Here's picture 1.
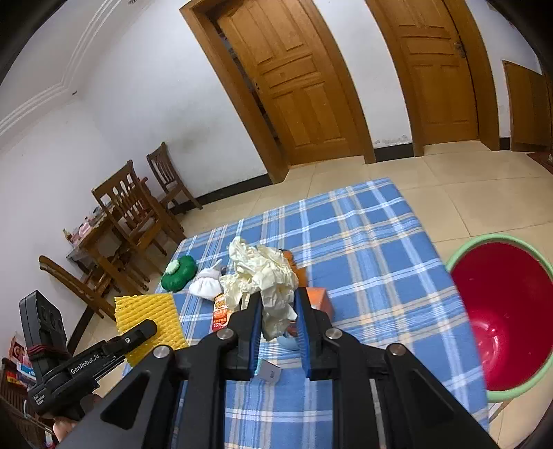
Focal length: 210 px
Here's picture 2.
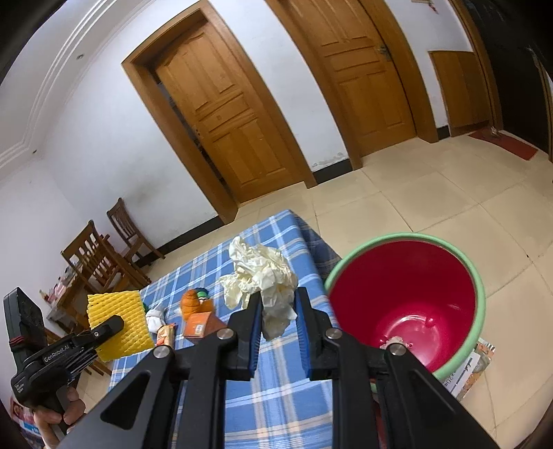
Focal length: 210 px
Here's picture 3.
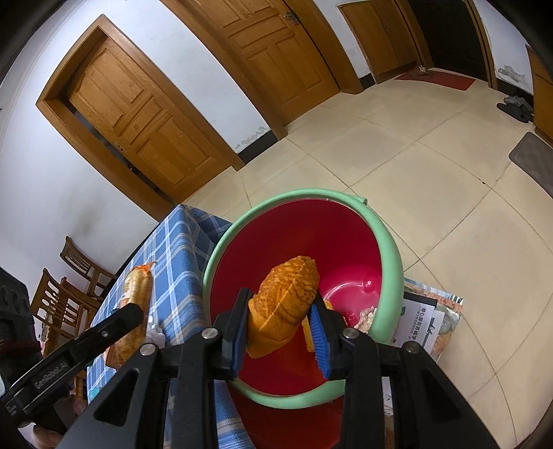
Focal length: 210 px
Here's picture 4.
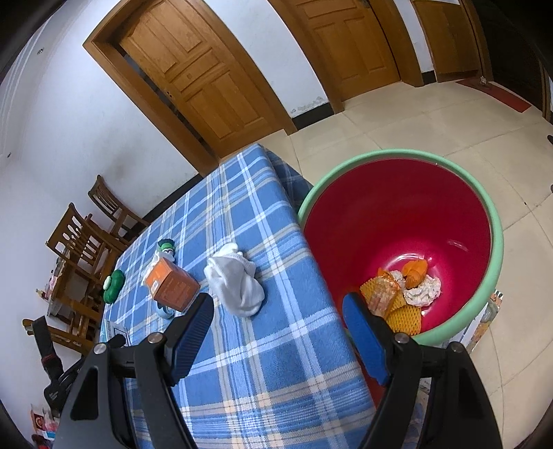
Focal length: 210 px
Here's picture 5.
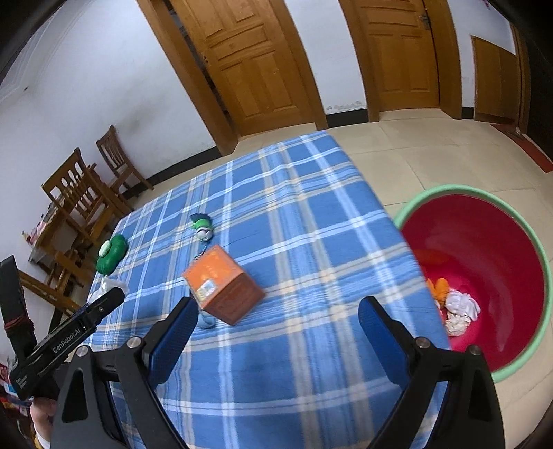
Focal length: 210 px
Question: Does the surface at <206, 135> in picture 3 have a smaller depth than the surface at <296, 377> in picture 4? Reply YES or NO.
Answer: NO

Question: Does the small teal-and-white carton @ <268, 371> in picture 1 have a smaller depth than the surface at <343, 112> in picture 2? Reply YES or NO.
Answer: YES

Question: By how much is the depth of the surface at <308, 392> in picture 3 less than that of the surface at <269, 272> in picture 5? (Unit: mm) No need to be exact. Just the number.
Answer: 77

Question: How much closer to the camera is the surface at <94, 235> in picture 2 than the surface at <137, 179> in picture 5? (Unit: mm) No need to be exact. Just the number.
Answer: 822

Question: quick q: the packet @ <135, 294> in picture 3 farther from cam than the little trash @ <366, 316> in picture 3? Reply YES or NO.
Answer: NO

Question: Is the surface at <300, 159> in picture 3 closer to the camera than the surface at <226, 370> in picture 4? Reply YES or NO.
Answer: NO

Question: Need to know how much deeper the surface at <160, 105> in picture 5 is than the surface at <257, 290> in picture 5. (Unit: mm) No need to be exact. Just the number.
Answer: 1212

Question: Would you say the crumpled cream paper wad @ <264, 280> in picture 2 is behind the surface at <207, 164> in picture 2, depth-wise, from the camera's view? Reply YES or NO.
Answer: NO

